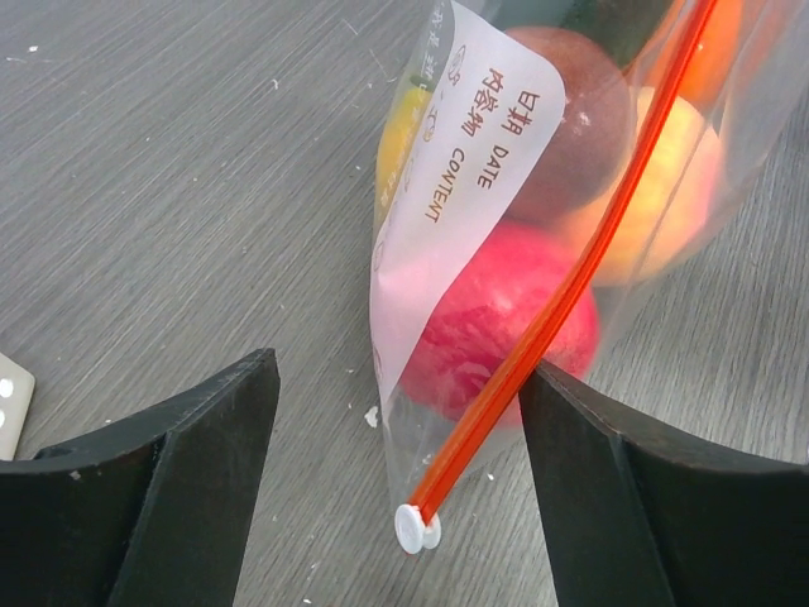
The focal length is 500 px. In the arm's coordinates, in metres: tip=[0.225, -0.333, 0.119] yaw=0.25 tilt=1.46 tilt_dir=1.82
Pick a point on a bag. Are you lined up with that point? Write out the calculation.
Bag: at (510, 144)
Where the gripper would land if it went straight down: (399, 395)
Offset right in the image ≈ 0.033 m
Offset up in the image ≈ 0.047 m
Image right, in the arm's axes = (cos(yaw), sin(yaw)) = (cos(0.25), sin(0.25)) = (0.969, 0.247)
Image up, in the arm's axes = (-sin(yaw), cos(yaw)) = (-0.247, 0.969)
Move = offset right × image right + offset up × image up = 0.033 × (0.969, 0.247) + 0.047 × (-0.247, 0.969) = (0.020, 0.054) m
New position = tip + move = (0.225, -0.333) + (0.020, 0.054) = (0.245, -0.279) m
Distance to move = √(0.020² + 0.054²) = 0.058 m
Lined up (within 0.02 m)? 0.058 ≥ 0.02, so no
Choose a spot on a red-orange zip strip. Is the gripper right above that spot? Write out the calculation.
Red-orange zip strip: at (501, 388)
Where the gripper would land if it went straight down: (399, 395)
Offset right in the image ≈ 0.029 m
Offset up in the image ≈ -0.012 m
Image right, in the arm's axes = (cos(yaw), sin(yaw)) = (cos(0.25), sin(0.25)) = (0.969, 0.247)
Image up, in the arm's axes = (-sin(yaw), cos(yaw)) = (-0.247, 0.969)
Move = offset right × image right + offset up × image up = 0.029 × (0.969, 0.247) + (-0.012) × (-0.247, 0.969) = (0.031, -0.004) m
New position = tip + move = (0.225, -0.333) + (0.031, -0.004) = (0.256, -0.337) m
Distance to move = √(0.031² + (-0.004)²) = 0.031 m
Lined up (within 0.02 m)? 0.031 ≥ 0.02, so no
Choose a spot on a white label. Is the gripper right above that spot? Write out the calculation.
White label: at (496, 110)
Where the gripper would land if it went straight down: (399, 395)
Offset right in the image ≈ 0.028 m
Offset up in the image ≈ 0.055 m
Image right, in the arm's axes = (cos(yaw), sin(yaw)) = (cos(0.25), sin(0.25)) = (0.969, 0.247)
Image up, in the arm's axes = (-sin(yaw), cos(yaw)) = (-0.247, 0.969)
Move = offset right × image right + offset up × image up = 0.028 × (0.969, 0.247) + 0.055 × (-0.247, 0.969) = (0.014, 0.060) m
New position = tip + move = (0.225, -0.333) + (0.014, 0.060) = (0.239, -0.273) m
Distance to move = √(0.014² + 0.060²) = 0.062 m
Lined up (within 0.02 m)? 0.062 ≥ 0.02, so no
